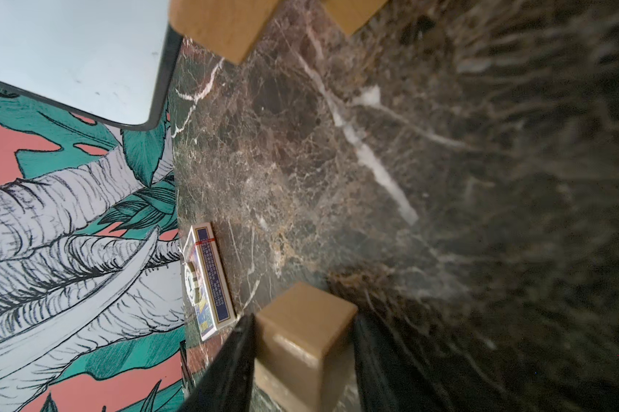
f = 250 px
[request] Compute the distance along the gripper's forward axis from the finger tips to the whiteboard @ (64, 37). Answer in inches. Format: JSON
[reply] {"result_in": 1.7}
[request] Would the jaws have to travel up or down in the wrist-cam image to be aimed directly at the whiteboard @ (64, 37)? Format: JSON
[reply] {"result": "up"}
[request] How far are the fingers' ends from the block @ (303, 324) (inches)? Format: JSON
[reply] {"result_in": 0.4}
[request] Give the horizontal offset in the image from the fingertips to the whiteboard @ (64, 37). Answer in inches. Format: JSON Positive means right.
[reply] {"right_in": -3.4}
